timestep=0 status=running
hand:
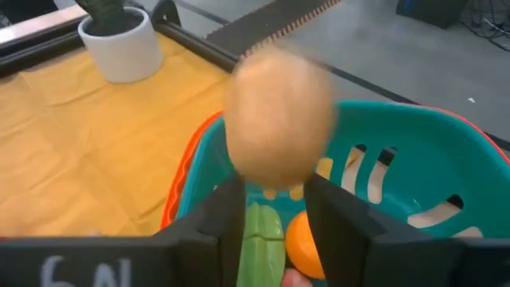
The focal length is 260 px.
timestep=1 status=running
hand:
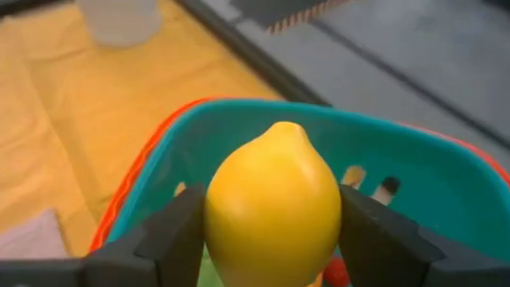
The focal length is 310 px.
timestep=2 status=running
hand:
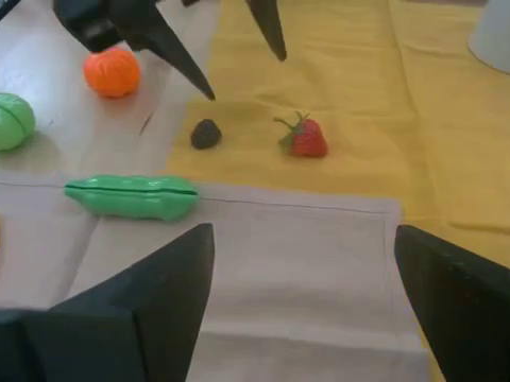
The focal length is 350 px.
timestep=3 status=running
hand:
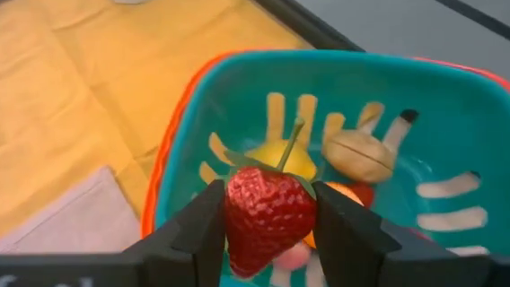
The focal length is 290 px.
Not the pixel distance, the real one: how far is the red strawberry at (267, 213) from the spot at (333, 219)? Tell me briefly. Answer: Approximately 2 centimetres.
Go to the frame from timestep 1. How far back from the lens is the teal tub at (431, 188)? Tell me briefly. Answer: Estimated at 22 centimetres.
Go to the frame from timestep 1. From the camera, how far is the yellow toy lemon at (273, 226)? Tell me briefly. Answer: Its depth is about 8 centimetres.
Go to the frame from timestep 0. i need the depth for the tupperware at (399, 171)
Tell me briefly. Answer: The tupperware at (399, 171) sits about 25 centimetres away.
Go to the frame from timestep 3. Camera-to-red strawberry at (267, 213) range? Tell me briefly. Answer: Roughly 9 centimetres from the viewpoint.
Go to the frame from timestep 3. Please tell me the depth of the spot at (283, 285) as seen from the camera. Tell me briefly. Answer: Depth: 23 centimetres.
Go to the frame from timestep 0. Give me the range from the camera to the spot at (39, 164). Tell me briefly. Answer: Approximately 30 centimetres.
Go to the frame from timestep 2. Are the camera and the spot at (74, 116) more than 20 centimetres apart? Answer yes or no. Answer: Yes
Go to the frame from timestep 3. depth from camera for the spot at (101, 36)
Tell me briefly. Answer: Its depth is about 37 centimetres.
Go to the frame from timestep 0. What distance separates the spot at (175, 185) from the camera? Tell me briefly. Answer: About 19 centimetres.
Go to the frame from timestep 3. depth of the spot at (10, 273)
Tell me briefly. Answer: Roughly 3 centimetres.
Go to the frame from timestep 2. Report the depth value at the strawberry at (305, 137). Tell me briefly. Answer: It's 29 centimetres away.
